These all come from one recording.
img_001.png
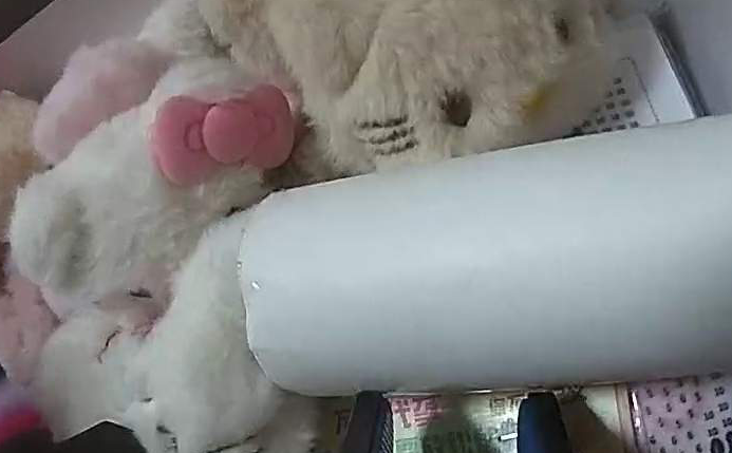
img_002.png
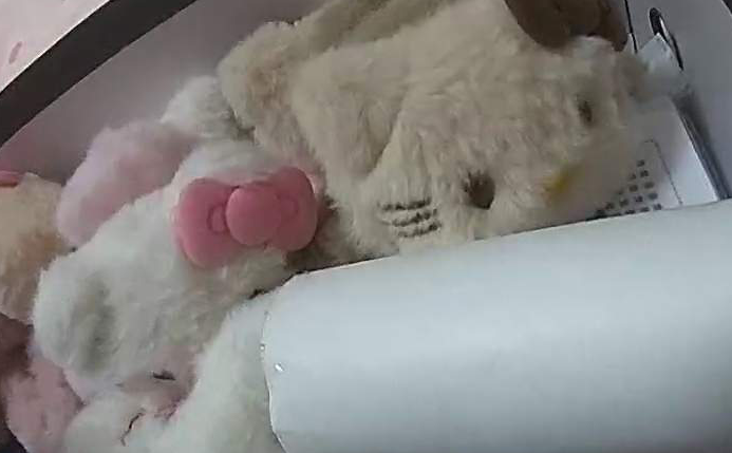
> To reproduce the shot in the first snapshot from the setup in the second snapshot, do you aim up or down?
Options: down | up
down
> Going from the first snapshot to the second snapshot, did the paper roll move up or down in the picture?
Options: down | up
down
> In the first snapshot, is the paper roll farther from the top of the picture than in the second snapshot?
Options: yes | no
no
